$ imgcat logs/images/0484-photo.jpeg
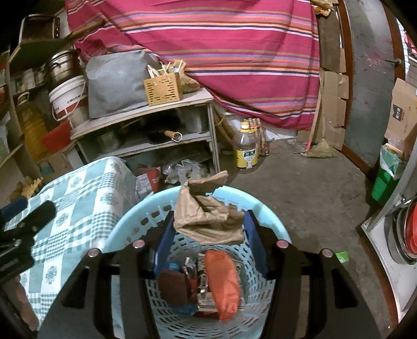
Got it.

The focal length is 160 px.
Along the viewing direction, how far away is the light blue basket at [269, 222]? 0.198 m
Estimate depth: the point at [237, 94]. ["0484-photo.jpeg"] 0.959 m
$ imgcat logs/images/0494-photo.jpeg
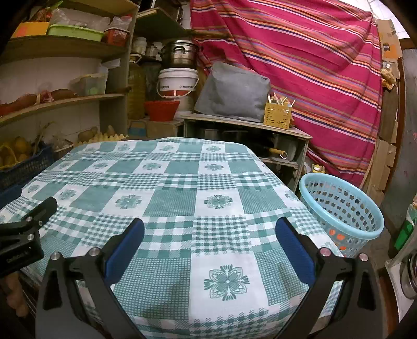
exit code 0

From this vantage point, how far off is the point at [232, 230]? 0.213 m
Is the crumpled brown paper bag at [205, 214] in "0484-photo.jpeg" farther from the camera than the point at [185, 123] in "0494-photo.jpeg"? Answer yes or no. No
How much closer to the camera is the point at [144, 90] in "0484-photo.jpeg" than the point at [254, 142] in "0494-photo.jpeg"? 0.315 m
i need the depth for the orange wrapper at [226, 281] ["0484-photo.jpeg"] 0.237 m
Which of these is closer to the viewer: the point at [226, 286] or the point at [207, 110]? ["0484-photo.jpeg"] The point at [226, 286]
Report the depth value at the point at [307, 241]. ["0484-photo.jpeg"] 0.611 m
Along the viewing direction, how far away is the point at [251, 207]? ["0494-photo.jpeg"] 0.260 m
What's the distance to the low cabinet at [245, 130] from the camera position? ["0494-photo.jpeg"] 1.020 m
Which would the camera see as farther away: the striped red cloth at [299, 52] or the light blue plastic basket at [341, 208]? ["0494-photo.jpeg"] The striped red cloth
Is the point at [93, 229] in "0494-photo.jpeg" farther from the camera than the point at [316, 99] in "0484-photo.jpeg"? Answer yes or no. No
